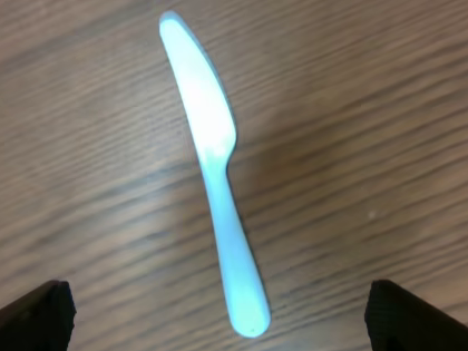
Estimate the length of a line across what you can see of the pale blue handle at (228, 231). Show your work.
True size ≈ 9.4 cm
Edges: (213, 168), (255, 337)
Apparent size = √((255 − 213)² + (337 − 168)²) = 174 px
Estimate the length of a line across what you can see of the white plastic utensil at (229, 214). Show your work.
True size ≈ 17.0 cm
Edges: (183, 21), (259, 335)
Apparent size = √((259 − 183)² + (335 − 21)²) = 323 px
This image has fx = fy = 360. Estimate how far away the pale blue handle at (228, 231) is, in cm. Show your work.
Distance = focal length × true size / apparent size = 360 × 9.4 / 174 = 19.4 cm
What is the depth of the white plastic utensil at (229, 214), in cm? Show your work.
Distance = focal length × true size / apparent size = 360 × 17.0 / 323 = 18.9 cm
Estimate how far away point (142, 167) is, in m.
0.194
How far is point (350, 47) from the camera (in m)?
0.183
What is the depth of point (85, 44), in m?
0.188
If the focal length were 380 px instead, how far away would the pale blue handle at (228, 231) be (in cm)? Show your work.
Distance = focal length × true size / apparent size = 380 × 9.4 / 174 = 20.5 cm
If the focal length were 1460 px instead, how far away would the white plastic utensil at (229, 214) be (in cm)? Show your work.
Distance = focal length × true size / apparent size = 1460 × 17.0 / 323 = 76.8 cm
